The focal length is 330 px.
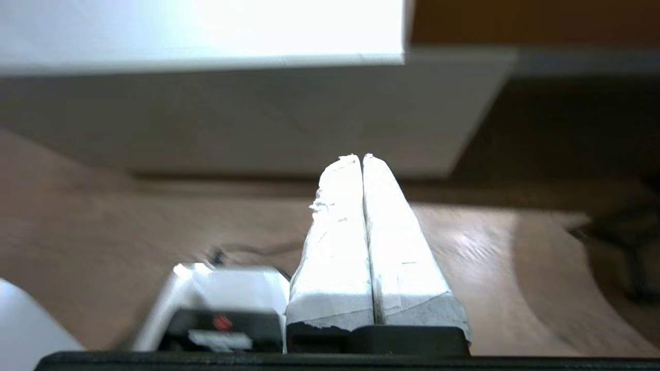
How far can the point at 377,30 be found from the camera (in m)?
0.50

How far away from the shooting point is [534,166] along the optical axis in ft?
3.33

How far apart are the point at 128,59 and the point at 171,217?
2.190 feet

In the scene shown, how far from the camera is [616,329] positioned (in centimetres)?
86.6

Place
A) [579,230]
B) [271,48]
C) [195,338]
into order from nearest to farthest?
1. [271,48]
2. [195,338]
3. [579,230]

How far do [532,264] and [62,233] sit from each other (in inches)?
59.47

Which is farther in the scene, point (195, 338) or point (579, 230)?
point (579, 230)

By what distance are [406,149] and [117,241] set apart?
38.76 inches

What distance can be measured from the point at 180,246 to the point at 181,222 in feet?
0.26

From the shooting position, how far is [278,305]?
0.73 meters

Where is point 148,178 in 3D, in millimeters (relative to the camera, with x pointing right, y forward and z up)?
(-653, 1175, 31)

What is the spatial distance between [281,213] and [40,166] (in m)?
0.97

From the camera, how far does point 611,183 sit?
97.2cm

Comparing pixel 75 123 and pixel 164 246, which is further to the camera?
pixel 164 246

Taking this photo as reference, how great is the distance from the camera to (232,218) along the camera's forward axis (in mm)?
1085

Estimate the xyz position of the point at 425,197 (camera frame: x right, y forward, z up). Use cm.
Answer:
(28.6, 102.7, -3.0)

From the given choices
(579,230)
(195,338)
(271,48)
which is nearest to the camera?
(271,48)

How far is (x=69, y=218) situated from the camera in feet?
3.79

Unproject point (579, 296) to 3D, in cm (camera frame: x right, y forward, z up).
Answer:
(66.3, 89.1, -29.4)

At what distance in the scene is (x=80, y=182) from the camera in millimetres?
1202

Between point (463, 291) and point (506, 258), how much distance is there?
157 millimetres

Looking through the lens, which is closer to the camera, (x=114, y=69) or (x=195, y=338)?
(x=114, y=69)

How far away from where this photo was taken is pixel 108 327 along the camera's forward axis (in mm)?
1020
